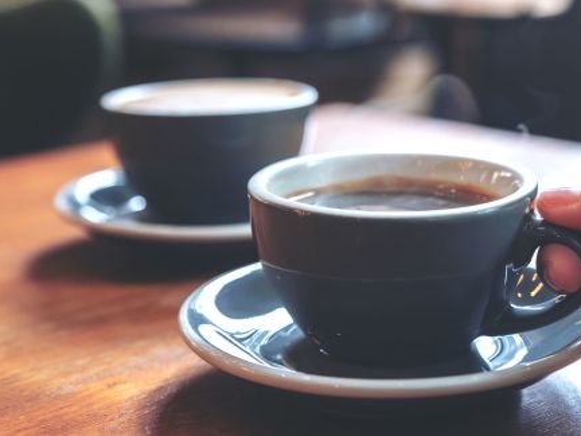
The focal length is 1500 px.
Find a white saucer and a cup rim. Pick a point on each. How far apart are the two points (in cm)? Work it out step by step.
White saucer: pixel (296, 365), depth ≈ 50.7 cm
Cup rim: pixel (347, 213), depth ≈ 47.5 cm
Gap across the image ≈ 5.5 cm
Depth gap = 50.7 − 47.5 = 3.2 cm
Straight-line distance = √(gap across the image² + depth gap²) = √(5.5² + 3.2²) = 6.4 cm
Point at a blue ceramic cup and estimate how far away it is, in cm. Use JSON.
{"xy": [405, 250], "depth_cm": 47.4}
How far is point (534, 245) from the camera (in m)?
0.497
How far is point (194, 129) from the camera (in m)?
0.657
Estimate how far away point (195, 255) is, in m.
0.642
